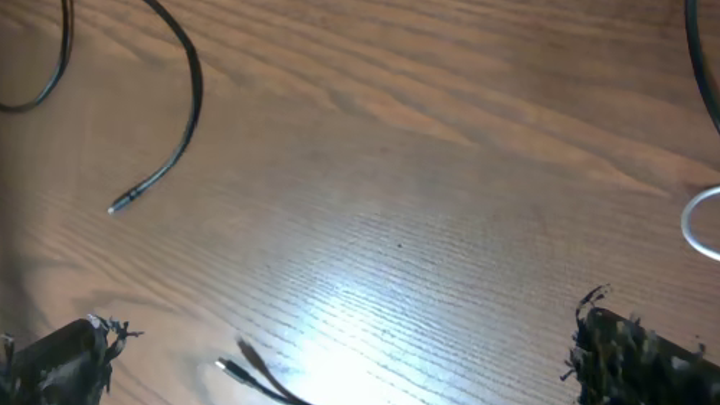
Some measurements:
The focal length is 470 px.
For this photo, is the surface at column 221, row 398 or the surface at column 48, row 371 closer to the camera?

The surface at column 48, row 371.

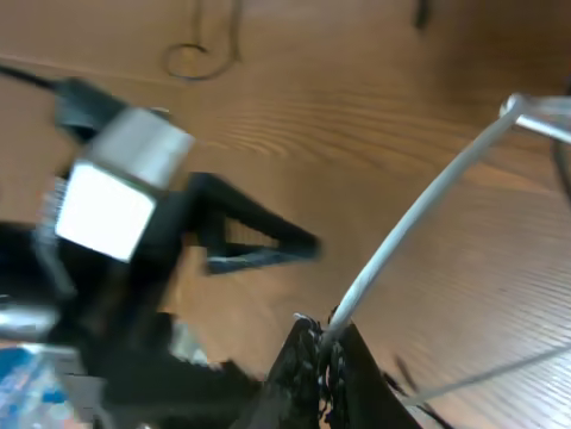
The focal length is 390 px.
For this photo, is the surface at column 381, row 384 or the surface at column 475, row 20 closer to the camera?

The surface at column 381, row 384.

